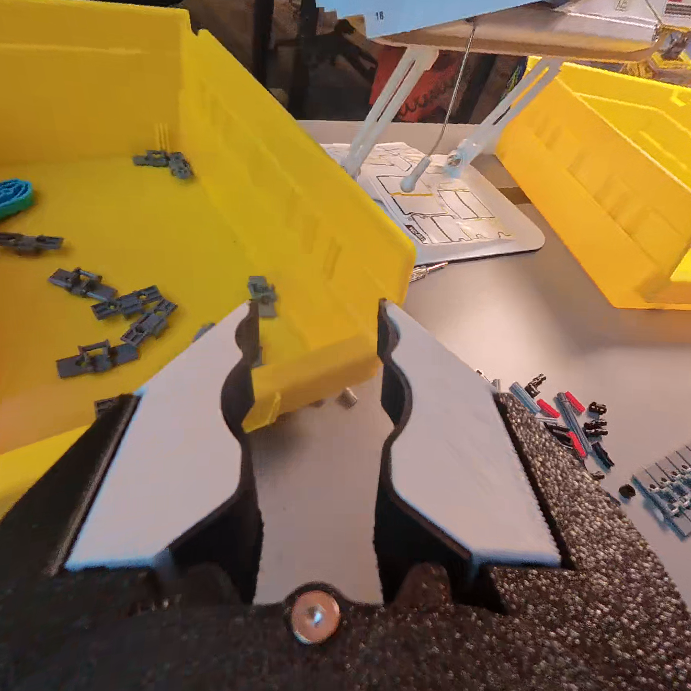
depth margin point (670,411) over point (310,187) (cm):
8.4
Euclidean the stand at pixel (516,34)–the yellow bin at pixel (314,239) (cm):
16.6
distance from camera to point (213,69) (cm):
28.8
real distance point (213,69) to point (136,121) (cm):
8.6
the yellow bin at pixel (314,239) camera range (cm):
23.9
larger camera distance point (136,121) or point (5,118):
point (136,121)
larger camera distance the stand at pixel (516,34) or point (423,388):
stand at pixel (516,34)
